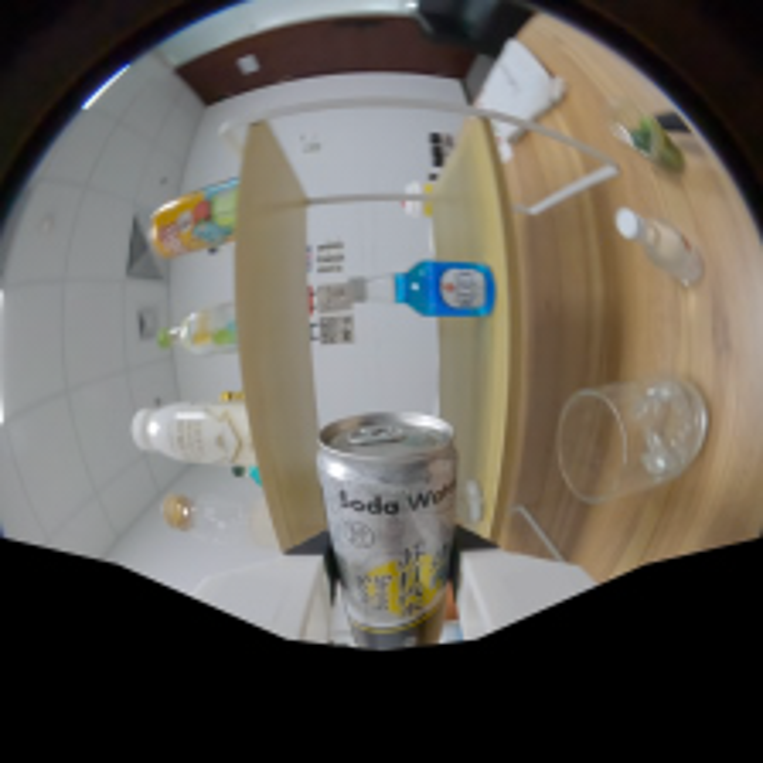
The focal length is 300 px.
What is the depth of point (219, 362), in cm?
198.4
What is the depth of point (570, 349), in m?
0.315
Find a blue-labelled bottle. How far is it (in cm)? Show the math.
Location: (430, 287)
Edges: (422, 263), (422, 315)
Span in pixels = 315 - 263 = 52 px
Actual span ≈ 3.5 cm
Distance = focal length × actual span / span in pixels = 300 × 3.5 / 52 = 20.2 cm
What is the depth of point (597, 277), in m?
0.242
